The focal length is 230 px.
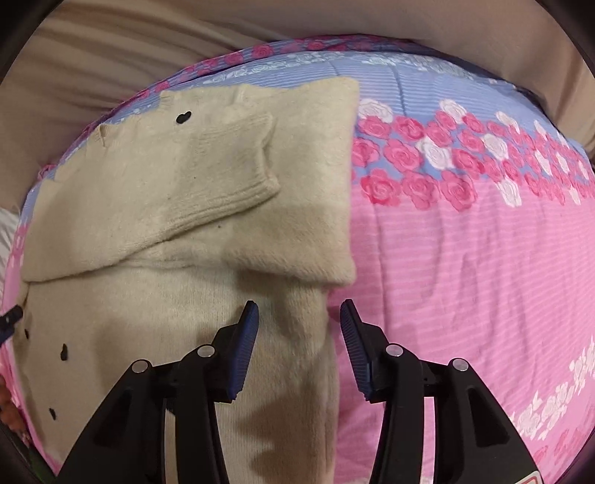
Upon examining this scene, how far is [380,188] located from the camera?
152 mm

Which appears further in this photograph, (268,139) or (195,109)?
(195,109)

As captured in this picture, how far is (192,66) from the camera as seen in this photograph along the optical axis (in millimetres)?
269

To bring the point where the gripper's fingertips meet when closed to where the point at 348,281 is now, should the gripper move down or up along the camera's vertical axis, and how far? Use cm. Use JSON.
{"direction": "up", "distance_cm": 2.2}

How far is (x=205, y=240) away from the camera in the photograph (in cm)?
12.2

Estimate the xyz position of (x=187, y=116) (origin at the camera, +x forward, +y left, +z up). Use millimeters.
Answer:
(194, 118, 142)

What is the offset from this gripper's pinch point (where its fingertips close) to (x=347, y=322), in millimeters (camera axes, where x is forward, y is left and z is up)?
(-26, -22, 2)

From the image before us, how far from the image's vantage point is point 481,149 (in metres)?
0.16

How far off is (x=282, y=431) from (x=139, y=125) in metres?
0.34

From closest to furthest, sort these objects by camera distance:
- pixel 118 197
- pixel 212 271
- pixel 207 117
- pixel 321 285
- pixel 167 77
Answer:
pixel 321 285 → pixel 212 271 → pixel 118 197 → pixel 207 117 → pixel 167 77

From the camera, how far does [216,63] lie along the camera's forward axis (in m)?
0.27

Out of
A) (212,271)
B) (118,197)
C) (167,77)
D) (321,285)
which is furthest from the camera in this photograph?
(167,77)

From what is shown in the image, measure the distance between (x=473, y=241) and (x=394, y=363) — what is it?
0.12m

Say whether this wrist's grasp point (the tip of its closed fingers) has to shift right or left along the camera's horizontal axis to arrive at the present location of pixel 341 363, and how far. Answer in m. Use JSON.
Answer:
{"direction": "right", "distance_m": 0.023}

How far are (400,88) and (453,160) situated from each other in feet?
0.35

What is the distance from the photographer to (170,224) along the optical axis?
0.13 m

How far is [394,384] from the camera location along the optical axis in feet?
0.20

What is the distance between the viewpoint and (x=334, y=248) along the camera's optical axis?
0.11 meters

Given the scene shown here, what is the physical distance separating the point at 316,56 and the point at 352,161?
0.23 metres

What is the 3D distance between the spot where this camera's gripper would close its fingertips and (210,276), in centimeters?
5.9

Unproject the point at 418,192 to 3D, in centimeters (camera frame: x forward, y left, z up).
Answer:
(14.8, -8.8, 4.3)

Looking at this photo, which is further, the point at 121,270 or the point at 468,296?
the point at 121,270

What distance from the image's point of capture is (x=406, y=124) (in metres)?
0.17

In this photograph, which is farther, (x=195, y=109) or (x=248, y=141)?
(x=195, y=109)

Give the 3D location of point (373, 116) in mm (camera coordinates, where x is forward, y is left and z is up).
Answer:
(179, -70, 124)

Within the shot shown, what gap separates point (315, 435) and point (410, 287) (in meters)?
0.10

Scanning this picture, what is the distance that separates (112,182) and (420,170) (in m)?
0.29
